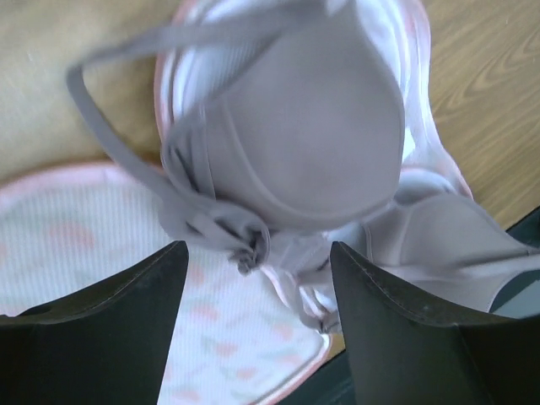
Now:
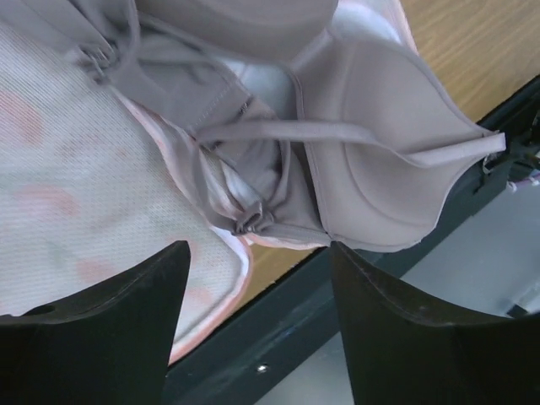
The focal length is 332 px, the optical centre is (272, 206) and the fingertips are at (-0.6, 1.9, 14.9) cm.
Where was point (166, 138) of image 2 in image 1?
[277, 276]
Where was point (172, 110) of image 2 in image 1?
[282, 263]
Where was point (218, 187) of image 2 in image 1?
[310, 301]
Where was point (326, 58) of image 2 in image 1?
[389, 218]
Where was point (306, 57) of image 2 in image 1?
[375, 216]
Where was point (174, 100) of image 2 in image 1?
[283, 259]
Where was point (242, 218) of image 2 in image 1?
[327, 320]
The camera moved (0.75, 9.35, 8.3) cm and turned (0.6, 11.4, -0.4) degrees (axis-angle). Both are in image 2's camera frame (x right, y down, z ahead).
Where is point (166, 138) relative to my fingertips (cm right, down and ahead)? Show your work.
In image 1: (277, 276)
Lens distortion: small
With the camera's turn undone = (277, 276) rotated by (-0.6, -11.4, 0.4) degrees = (210, 281)
Parallax in y = 281 - 138 = 143 px
Pixels from centre = 281 - 206 = 75 px
Depth = (focal length × move down - pixels from centre × move ahead) / parallax = (332 × 9.35 - 75 × 8.3) / 143 = (3104.2 - 622.5) / 143 = 2481.7 / 143 = 17.4 cm
Right of the camera = (x - centre x) × depth / focal length = (166 - 272) × 17.4 / 332 = -5.6 cm
Down from the camera = (y - centre y) × depth / focal length = (138 - 206) × 17.4 / 332 = -3.6 cm
From the fingertips = (right, down, depth) - fingertips = (-5.6, -3.6, 17.4) - (-0.6, 1.9, 14.9) = (-5.0, -5.5, 2.5) cm
Between the fingers? no
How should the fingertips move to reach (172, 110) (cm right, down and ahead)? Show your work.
In image 1: (282, 263)
Lens distortion: small
With the camera's turn undone = (282, 263) rotated by (-0.6, -11.4, 0.4) degrees = (215, 267)
Parallax in y = 267 - 110 = 157 px
Pixels from centre = 267 - 206 = 61 px
Depth = (focal length × move down - pixels from centre × move ahead) / parallax = (332 × 9.35 - 61 × 8.3) / 157 = (3104.2 - 506.3) / 157 = 2597.9 / 157 = 16.5 cm
Right of the camera = (x - centre x) × depth / focal length = (172 - 272) × 16.5 / 332 = -5.0 cm
Down from the camera = (y - centre y) × depth / focal length = (110 - 206) × 16.5 / 332 = -4.8 cm
From the fingertips = (right, down, depth) - fingertips = (-5.0, -4.8, 16.5) - (-0.6, 1.9, 14.9) = (-4.4, -6.7, 1.6) cm
Between the fingers? no
